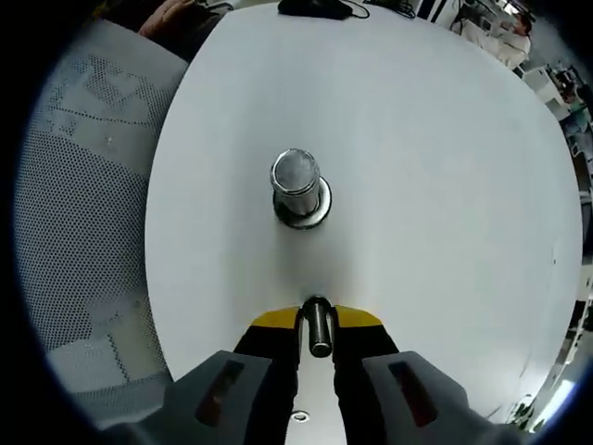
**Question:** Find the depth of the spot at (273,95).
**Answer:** about 14.6cm

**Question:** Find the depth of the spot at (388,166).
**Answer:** about 13.8cm

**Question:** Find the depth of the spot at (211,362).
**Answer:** about 5.0cm

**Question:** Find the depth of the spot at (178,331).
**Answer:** about 12.7cm

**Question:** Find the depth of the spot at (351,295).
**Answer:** about 12.9cm

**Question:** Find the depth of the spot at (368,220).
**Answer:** about 13.4cm

